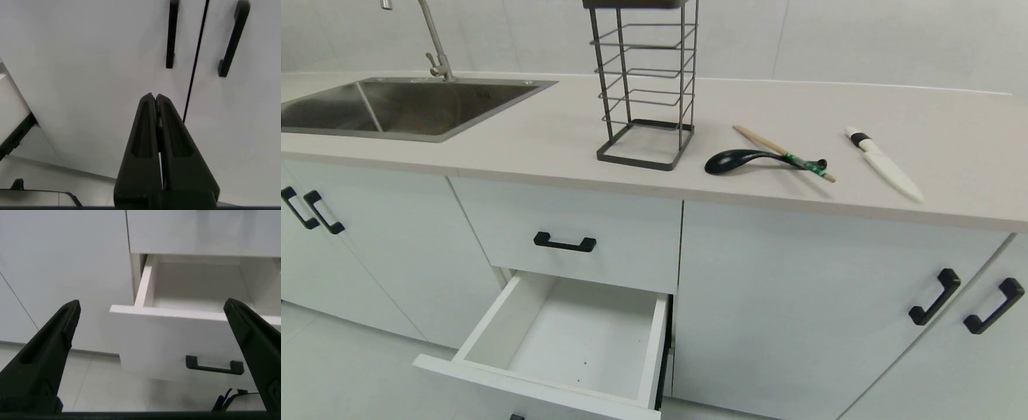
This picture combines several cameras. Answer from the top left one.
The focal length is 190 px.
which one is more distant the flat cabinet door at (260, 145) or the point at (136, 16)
The flat cabinet door at (260, 145)

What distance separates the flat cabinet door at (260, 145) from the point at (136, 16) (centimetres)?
35.8 cm

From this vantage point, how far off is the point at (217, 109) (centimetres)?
36.3 cm

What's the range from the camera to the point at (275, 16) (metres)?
0.245 m

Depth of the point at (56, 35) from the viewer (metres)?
0.333 m

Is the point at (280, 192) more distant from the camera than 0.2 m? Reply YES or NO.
YES

